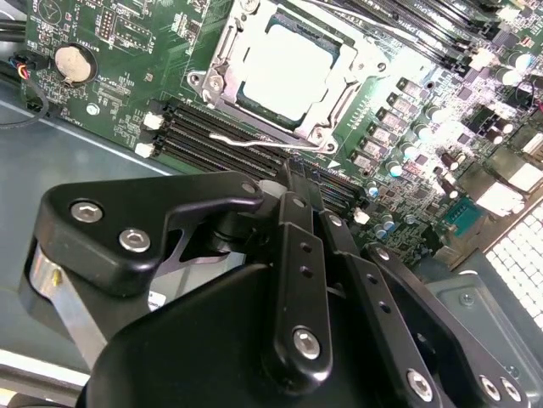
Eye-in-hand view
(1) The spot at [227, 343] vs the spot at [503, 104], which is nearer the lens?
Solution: The spot at [227, 343]
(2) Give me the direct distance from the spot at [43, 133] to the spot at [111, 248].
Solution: Roughly 17.8 centimeters
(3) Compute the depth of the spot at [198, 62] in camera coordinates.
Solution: Roughly 19.5 centimeters
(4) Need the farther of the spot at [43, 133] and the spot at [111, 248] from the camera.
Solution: The spot at [43, 133]
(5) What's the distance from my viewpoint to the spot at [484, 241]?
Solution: Roughly 21.9 centimeters
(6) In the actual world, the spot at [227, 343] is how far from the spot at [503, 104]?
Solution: Roughly 22.0 centimeters
